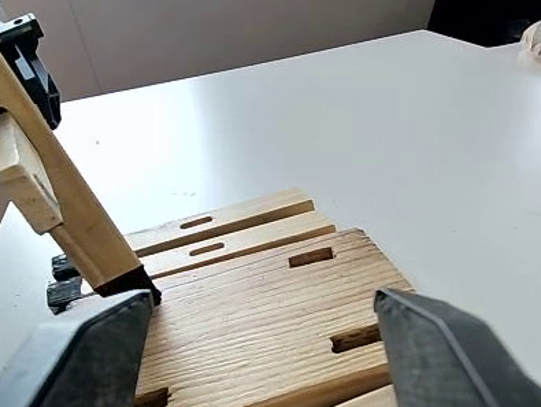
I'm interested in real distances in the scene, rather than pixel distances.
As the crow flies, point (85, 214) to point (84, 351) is 18.0 cm.
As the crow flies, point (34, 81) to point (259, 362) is 22.5 cm.
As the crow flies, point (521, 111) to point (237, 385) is 49.7 cm.
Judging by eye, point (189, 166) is 52.0 cm from the camera.
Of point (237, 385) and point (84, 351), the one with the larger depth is point (237, 385).
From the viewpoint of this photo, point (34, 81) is 28.4 cm away.
